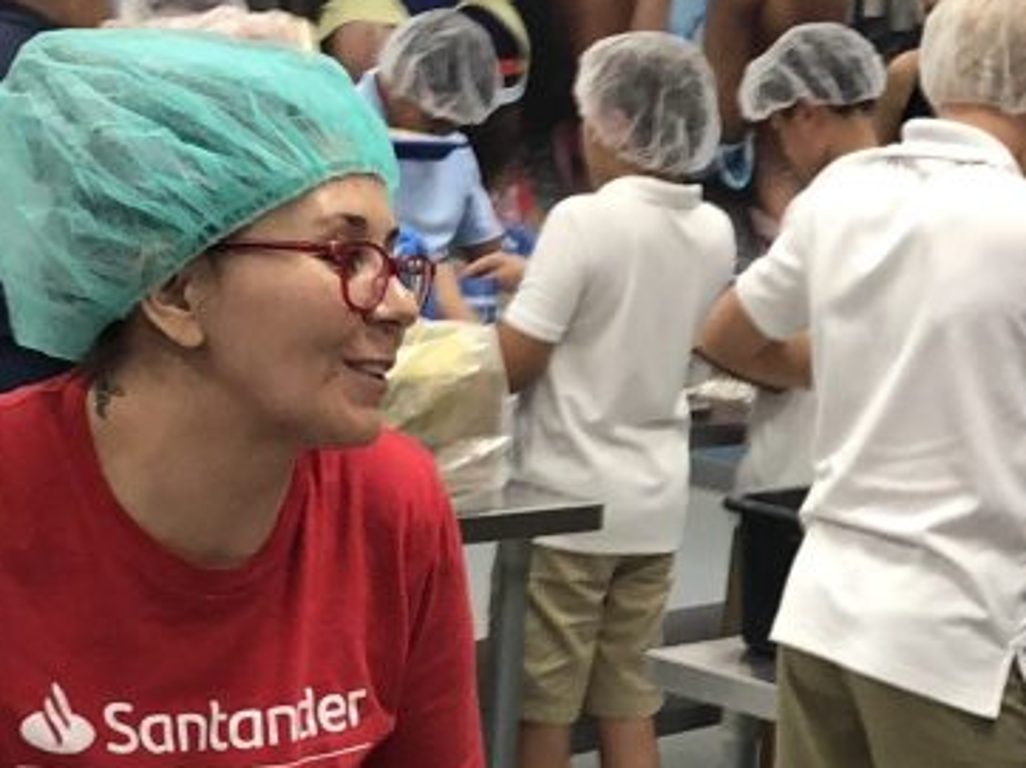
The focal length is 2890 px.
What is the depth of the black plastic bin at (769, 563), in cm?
324.2
